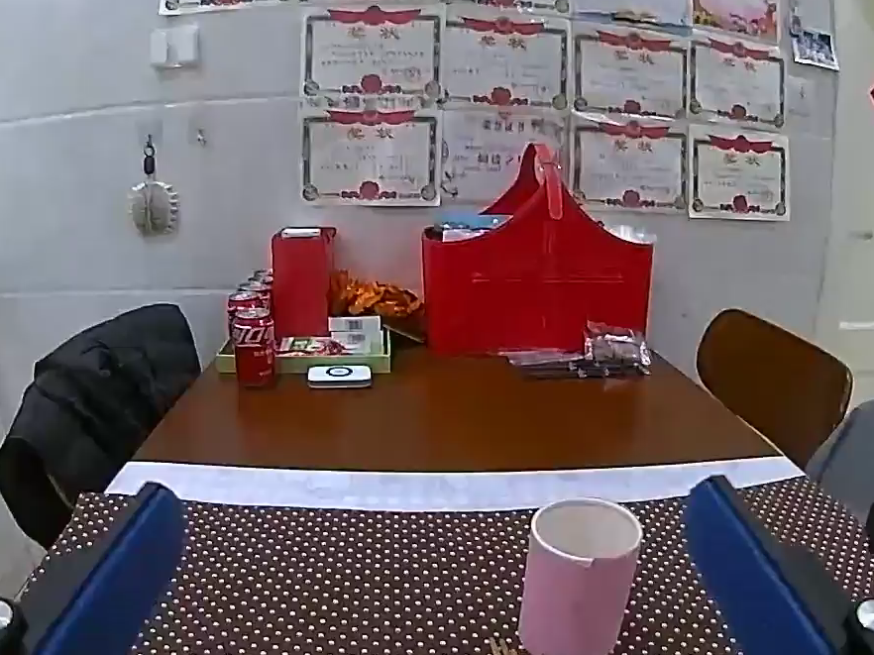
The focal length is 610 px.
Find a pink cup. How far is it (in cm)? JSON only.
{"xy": [572, 618], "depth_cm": 38.2}
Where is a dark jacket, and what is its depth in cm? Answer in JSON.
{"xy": [98, 394], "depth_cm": 75.1}
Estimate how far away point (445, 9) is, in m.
1.112
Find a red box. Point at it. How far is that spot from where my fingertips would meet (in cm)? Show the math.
Where the fingertips would meet: pixel (430, 472), depth ≈ 13.1 cm
Red box: pixel (527, 282), depth ≈ 105.5 cm
Forward = object depth − fingertip depth = 105.5 − 13.1 = 92.4 cm
Right of the fingertips ≈ 16.8 cm
Down from the fingertips ≈ -8.9 cm
Straight-line distance = √(forward² + right² + down²) = √(92.4² + 16.8² + (-8.9)²) = 94.3 cm
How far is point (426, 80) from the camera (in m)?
1.149
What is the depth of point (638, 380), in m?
0.969
